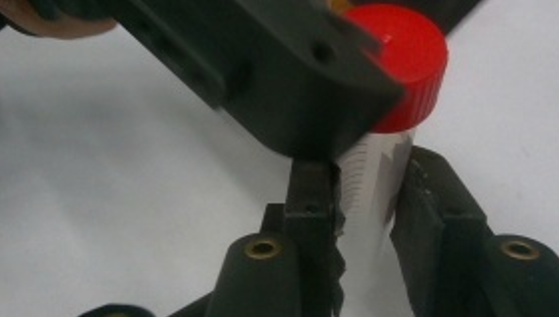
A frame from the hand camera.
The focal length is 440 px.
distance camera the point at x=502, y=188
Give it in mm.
Around 232 millimetres.
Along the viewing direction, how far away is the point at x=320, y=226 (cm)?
Around 7.4 centimetres.
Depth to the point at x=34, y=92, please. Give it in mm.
Around 318 millimetres.
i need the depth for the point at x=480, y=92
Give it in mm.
Around 277 millimetres.
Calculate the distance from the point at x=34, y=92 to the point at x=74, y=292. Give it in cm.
Around 16.2 centimetres.
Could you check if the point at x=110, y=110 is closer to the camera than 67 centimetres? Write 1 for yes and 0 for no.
1
